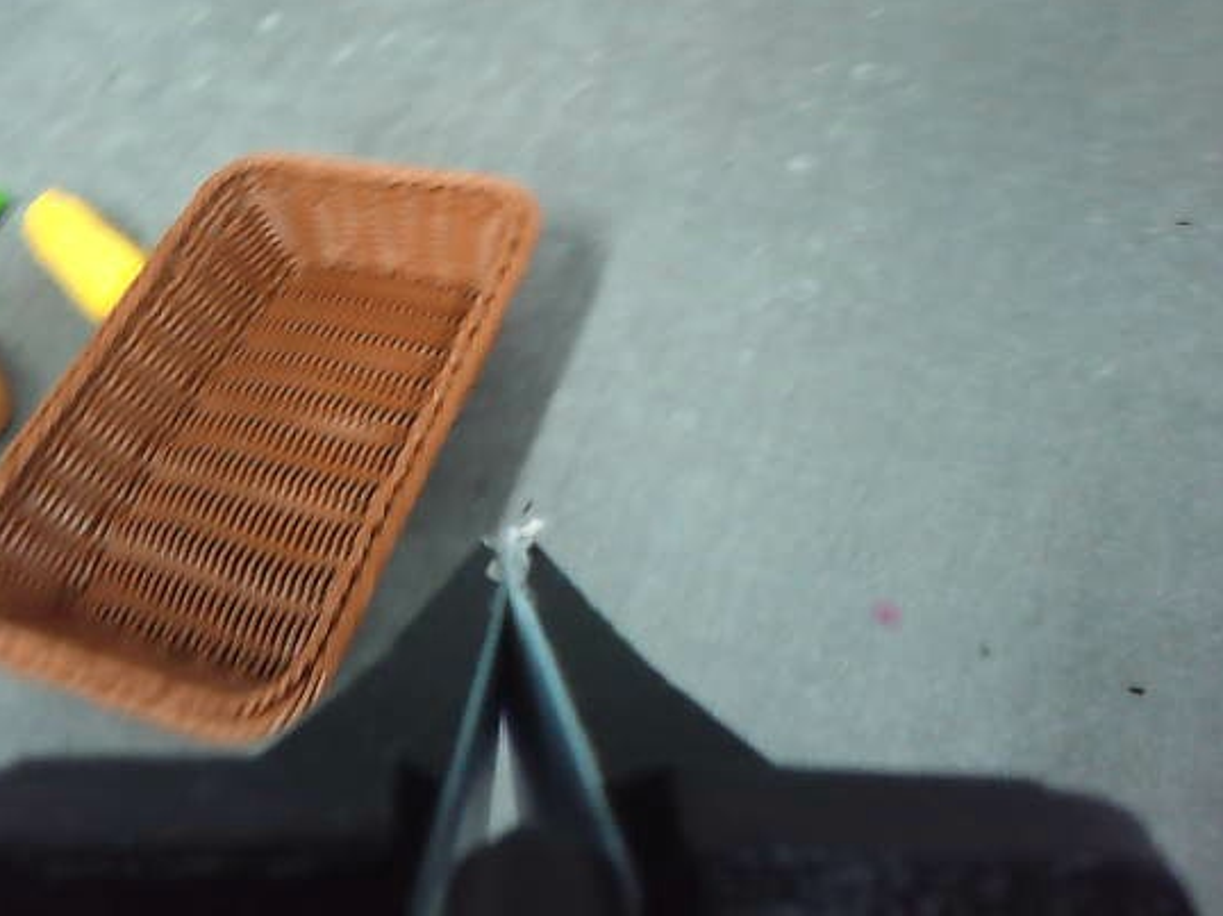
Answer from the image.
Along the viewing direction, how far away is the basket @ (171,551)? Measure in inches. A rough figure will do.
about 19 in
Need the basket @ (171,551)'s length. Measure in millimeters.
about 276 mm
